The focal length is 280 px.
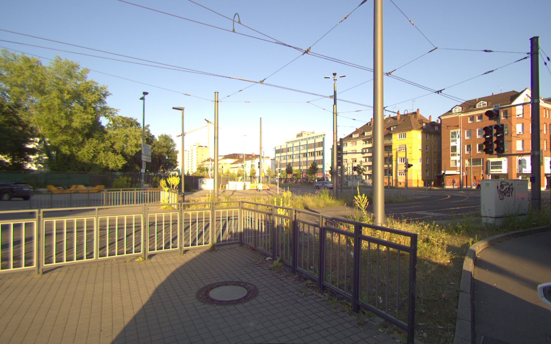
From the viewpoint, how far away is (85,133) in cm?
5985

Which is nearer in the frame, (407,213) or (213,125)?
(407,213)

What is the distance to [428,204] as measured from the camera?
1669 cm

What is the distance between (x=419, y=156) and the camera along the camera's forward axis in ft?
253

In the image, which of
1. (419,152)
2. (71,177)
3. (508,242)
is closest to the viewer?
(508,242)

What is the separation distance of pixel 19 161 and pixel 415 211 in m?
59.8

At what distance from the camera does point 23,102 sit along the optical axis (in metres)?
47.1

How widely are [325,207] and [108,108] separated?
5722cm

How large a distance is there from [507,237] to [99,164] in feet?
195

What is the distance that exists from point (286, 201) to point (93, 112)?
2045 inches

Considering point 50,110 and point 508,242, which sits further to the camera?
point 50,110

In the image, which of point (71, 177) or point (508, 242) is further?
point (71, 177)

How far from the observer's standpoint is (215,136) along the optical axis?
54.7 feet

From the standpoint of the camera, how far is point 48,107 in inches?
1749

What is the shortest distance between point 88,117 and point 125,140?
26.2ft

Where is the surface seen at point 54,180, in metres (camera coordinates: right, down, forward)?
(-29.81, 0.84, 37.74)

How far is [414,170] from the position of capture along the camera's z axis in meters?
75.9

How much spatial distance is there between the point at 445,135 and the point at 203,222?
2894 inches

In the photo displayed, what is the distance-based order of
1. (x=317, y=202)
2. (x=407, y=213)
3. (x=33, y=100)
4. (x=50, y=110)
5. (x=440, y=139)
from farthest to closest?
(x=440, y=139) → (x=33, y=100) → (x=50, y=110) → (x=317, y=202) → (x=407, y=213)

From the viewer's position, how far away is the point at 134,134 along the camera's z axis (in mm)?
53835

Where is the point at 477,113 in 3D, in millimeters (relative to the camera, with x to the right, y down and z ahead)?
(44878, -13096, 63394)

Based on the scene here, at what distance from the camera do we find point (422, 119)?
7969 cm

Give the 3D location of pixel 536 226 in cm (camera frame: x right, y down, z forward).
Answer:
(762, 147, 832)
